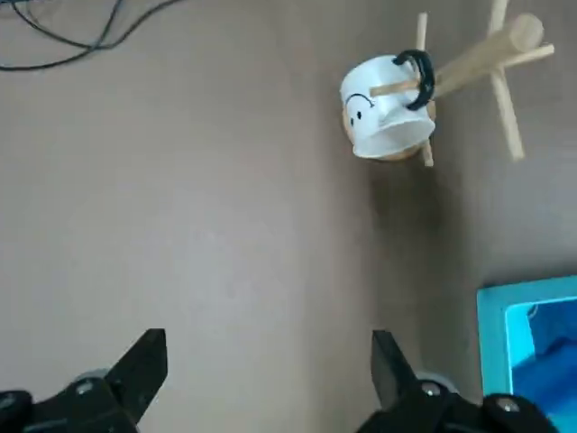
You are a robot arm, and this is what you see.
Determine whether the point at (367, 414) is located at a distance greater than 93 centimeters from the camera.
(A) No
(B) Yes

(A)

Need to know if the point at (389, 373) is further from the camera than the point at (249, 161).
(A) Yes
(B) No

(B)

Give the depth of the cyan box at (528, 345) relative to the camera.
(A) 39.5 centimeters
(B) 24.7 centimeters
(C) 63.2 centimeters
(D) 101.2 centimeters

(C)

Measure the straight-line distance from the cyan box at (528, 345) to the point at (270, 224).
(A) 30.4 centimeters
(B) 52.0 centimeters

(B)

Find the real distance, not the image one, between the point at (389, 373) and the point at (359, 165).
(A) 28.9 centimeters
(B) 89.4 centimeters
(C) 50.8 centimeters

(C)

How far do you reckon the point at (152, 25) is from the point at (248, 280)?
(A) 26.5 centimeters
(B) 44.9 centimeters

(B)

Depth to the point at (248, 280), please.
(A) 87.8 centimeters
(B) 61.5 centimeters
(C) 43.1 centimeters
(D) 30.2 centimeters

(B)

